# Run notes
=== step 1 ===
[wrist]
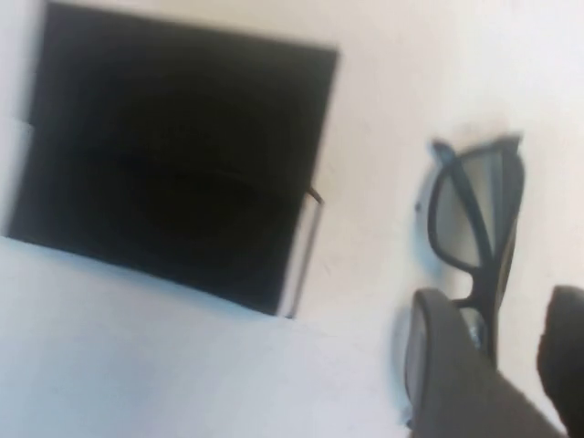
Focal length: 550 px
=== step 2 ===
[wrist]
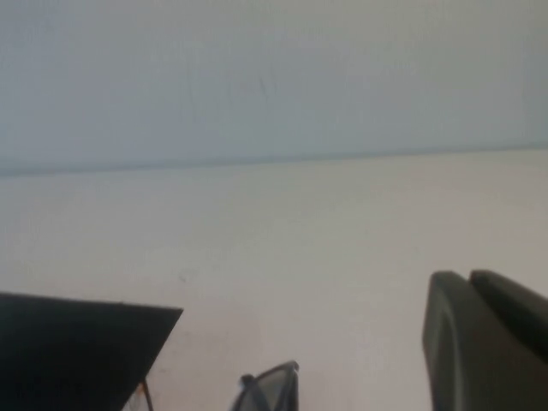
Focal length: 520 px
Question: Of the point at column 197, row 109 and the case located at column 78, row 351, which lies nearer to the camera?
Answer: the case located at column 78, row 351

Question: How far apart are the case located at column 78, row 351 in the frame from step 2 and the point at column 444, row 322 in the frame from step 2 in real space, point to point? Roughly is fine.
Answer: 32 centimeters

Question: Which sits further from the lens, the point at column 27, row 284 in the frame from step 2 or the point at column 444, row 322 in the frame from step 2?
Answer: the point at column 27, row 284 in the frame from step 2

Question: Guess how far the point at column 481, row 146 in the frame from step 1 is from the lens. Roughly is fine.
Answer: 29 centimeters

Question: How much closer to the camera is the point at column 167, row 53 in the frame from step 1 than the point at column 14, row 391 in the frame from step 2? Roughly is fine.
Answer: 5 centimeters

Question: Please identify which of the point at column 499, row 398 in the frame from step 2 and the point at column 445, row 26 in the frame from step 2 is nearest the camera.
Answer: the point at column 499, row 398 in the frame from step 2

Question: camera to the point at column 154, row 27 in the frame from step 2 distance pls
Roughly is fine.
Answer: 67 centimeters

